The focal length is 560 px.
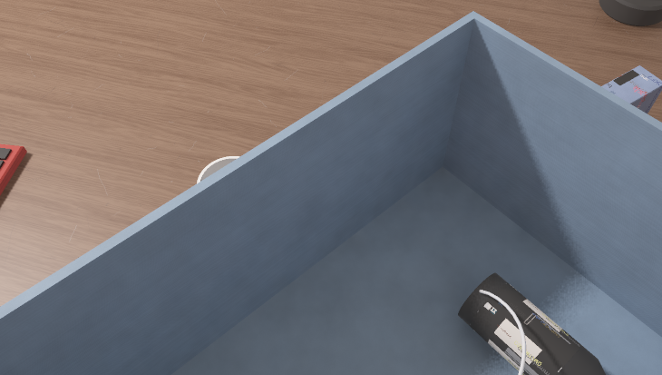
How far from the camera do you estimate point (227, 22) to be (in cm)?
87.7

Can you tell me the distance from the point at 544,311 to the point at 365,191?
22.3 centimetres

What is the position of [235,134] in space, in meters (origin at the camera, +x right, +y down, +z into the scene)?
(-0.125, -0.068, 0.734)

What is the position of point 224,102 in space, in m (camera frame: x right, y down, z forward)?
(-0.146, -0.116, 0.771)

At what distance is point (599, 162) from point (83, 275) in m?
0.43

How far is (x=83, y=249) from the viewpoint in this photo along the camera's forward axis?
2.085ft

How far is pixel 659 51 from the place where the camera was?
815 millimetres

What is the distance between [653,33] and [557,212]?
452 mm

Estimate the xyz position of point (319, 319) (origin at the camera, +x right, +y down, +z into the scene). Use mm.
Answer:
(-12, 135, 574)

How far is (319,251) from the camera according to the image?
1.971 ft

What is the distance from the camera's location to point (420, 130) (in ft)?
1.92

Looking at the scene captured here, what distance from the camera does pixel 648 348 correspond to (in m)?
0.55

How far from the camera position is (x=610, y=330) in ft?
1.83

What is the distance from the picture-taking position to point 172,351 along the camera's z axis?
0.52m

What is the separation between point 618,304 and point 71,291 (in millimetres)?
514

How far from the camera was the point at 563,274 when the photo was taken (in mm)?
596
